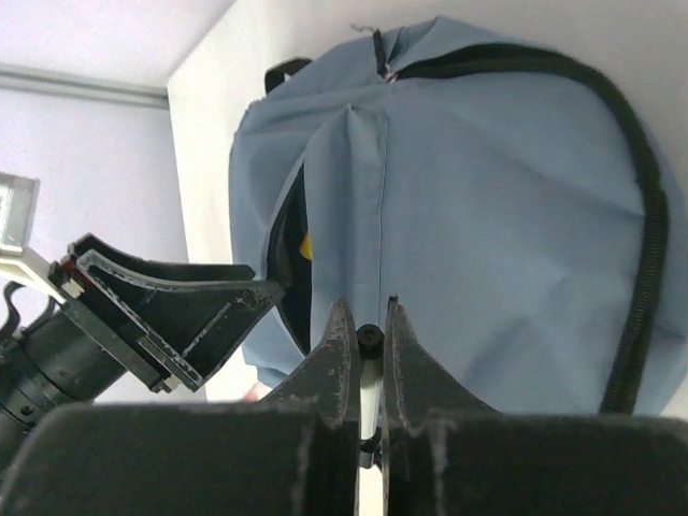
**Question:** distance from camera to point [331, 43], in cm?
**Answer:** 48

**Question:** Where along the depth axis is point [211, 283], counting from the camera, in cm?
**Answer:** 29

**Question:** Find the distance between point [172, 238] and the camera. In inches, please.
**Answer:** 35

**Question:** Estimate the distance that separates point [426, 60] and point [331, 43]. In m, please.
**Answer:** 0.21

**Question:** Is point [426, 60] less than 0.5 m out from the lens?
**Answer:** Yep.

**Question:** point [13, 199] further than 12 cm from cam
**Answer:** Yep.

